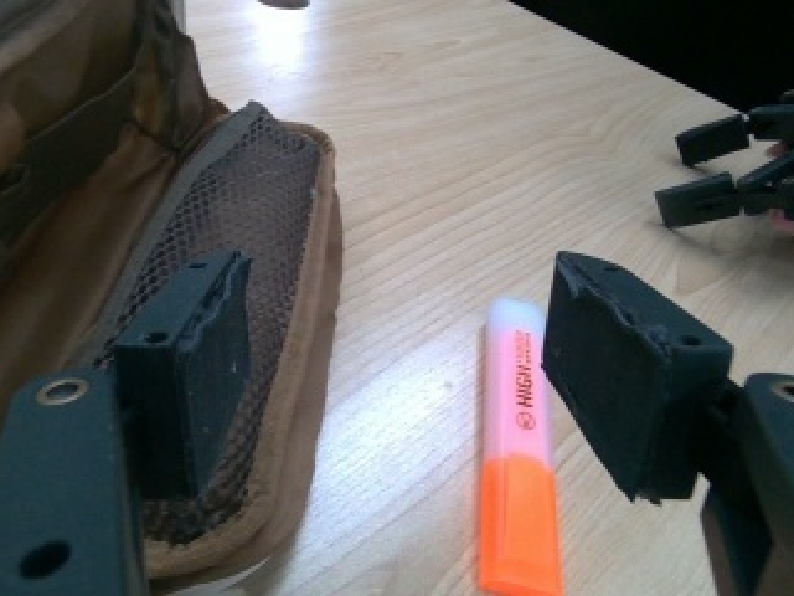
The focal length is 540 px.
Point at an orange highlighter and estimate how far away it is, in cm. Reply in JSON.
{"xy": [519, 564], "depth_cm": 16.3}
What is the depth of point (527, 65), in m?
0.470
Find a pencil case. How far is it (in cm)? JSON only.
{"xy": [53, 170], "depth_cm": 19.5}
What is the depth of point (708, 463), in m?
0.074
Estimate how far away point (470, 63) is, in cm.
45.3
